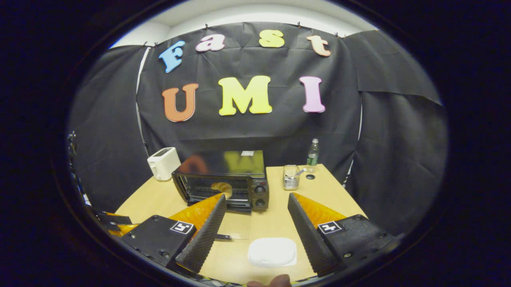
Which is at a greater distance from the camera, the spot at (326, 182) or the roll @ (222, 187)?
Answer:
spot at (326, 182)
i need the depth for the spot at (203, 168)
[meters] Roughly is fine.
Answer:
0.44
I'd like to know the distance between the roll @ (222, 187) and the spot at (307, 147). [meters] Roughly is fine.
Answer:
0.68
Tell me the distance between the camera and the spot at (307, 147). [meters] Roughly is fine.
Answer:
0.89
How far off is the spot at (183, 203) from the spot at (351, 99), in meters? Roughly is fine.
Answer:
1.36
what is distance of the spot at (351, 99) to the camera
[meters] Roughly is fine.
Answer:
0.74
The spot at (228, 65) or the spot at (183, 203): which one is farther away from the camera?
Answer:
spot at (228, 65)
